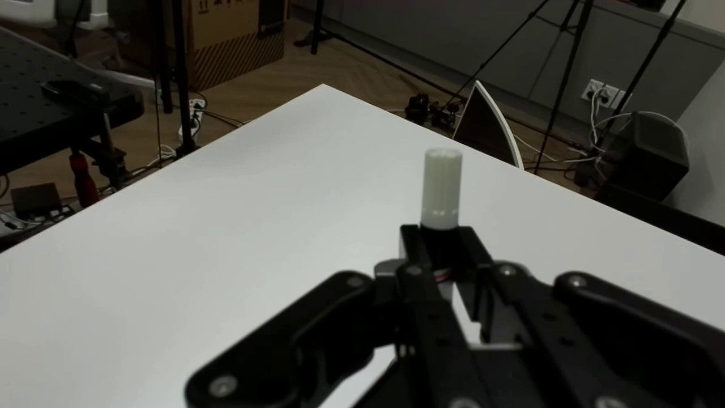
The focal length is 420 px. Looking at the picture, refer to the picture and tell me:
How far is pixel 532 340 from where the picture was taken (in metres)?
0.091

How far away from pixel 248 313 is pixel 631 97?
2.694m

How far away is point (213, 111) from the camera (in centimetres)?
200.9

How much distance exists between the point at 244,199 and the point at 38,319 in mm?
242

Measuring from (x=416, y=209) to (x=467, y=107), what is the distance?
1.166 meters

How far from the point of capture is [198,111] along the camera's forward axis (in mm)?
1868

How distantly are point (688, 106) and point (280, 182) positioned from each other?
2614 millimetres

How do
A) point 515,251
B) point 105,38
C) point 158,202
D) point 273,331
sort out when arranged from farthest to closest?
point 105,38
point 515,251
point 158,202
point 273,331

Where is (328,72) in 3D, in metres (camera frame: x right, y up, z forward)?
(-0.228, 0.851, 2.643)

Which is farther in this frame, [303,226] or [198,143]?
[198,143]

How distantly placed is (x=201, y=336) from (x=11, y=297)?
0.171m

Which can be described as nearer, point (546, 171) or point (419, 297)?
point (419, 297)

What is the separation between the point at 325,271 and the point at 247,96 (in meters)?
1.931

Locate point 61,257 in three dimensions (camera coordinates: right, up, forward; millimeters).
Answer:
(-303, -52, 416)

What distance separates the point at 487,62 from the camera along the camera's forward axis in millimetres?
2581

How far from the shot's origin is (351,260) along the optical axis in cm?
49.4

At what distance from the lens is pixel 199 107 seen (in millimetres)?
1891

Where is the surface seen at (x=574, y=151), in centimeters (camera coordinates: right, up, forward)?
(126.2, 33.1, 250.0)

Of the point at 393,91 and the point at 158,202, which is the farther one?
the point at 393,91

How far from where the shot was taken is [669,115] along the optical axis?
236.0cm

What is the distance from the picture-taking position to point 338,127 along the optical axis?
2.375ft

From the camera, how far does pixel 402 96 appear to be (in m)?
2.604

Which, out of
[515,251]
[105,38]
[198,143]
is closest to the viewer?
[515,251]
